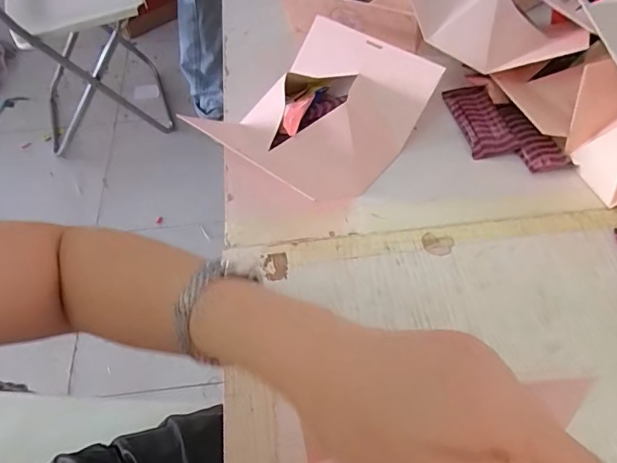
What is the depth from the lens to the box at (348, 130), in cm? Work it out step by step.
Edges: (179, 118), (444, 69)
True span across the view ≈ 26.0 cm
Span in pixels = √((444 − 179)² + (118 − 69)²) = 269 px
Focal length ≈ 460 px
Distance = focal length × true span / span in pixels = 460 × 26.0 / 269 = 44.5 cm
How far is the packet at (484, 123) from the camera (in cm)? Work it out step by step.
Edges: (463, 87), (498, 156)
True span across the view ≈ 7.9 cm
Span in pixels = √((498 − 463)² + (156 − 87)²) = 77 px
Distance = focal length × true span / span in pixels = 460 × 7.9 / 77 = 47.2 cm
